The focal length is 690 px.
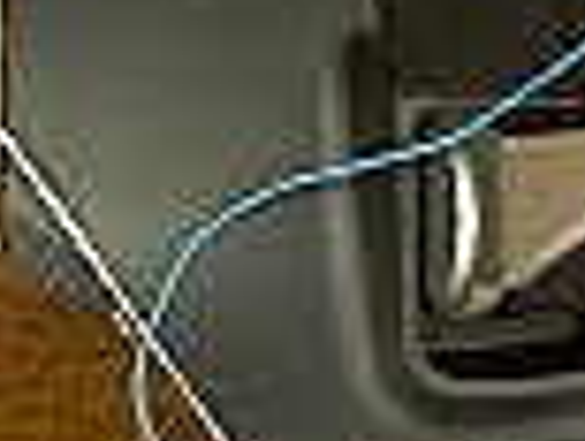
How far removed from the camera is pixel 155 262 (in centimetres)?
40.1

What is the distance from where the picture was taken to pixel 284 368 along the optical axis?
413mm

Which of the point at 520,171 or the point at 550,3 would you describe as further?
the point at 550,3

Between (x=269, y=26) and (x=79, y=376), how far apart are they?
42.1cm

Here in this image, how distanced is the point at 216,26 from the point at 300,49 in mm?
51

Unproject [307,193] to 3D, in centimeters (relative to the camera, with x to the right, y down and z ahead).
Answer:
(1.0, -1.6, 41.4)

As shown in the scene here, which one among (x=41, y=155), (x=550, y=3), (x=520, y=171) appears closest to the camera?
(x=520, y=171)

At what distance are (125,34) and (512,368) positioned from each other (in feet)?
0.999

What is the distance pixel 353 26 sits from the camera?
1.393 feet

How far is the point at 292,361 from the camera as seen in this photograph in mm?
414

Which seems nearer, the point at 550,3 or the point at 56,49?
the point at 56,49

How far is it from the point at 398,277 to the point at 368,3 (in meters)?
0.175

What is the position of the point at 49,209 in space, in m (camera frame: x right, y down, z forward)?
(-0.129, -0.007, 0.389)

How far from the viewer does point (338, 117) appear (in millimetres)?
415

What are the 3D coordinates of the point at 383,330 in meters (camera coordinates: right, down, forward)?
(0.055, 0.066, 0.412)

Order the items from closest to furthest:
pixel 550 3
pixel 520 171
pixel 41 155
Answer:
pixel 520 171
pixel 41 155
pixel 550 3

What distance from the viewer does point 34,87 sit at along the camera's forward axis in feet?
1.292

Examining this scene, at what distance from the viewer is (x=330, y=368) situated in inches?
16.41

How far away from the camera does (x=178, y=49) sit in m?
0.408

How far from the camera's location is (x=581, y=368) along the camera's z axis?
419 millimetres

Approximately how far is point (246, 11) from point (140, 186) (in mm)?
122

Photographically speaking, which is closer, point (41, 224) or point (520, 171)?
point (520, 171)

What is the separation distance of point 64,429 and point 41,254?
12.79 inches
